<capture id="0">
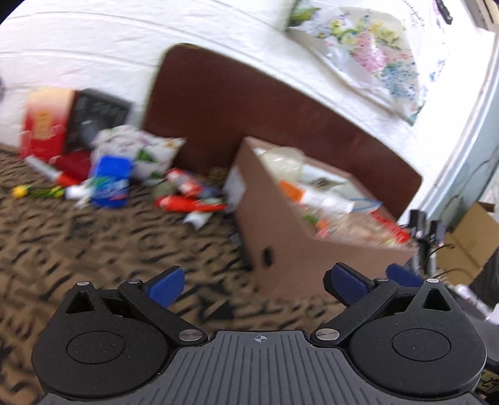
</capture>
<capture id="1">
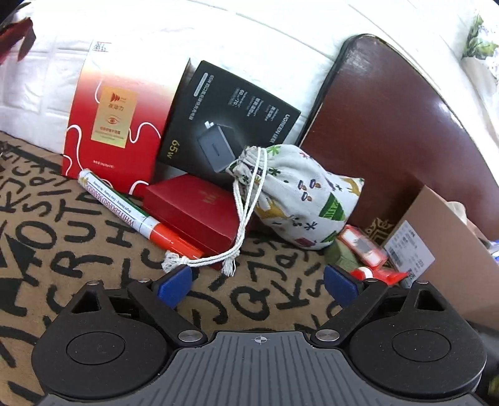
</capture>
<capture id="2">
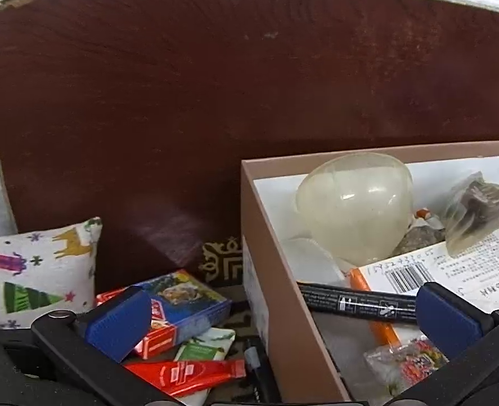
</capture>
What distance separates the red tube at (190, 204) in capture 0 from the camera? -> The z-distance from the camera to the red tube at (190, 204) in capture 0 is 34.4 cm.
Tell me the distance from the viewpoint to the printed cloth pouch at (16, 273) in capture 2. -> The distance between the camera and the printed cloth pouch at (16, 273) in capture 2 comes out to 25.5 cm.
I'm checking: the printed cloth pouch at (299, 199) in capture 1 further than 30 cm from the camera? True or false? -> False
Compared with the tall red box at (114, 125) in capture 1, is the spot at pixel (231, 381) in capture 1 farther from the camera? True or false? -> False
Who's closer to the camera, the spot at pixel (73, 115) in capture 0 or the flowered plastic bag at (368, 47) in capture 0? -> Of the flowered plastic bag at (368, 47) in capture 0 and the spot at pixel (73, 115) in capture 0, the one nearer the lens is the spot at pixel (73, 115) in capture 0.
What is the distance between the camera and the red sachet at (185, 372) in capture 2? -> Looking through the camera, the red sachet at (185, 372) in capture 2 is about 25.4 cm away.
